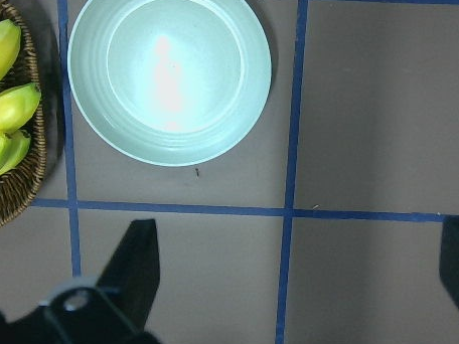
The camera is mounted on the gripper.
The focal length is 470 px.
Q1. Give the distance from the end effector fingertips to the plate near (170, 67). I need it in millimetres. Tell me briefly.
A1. 342 millimeters from the fingertips.

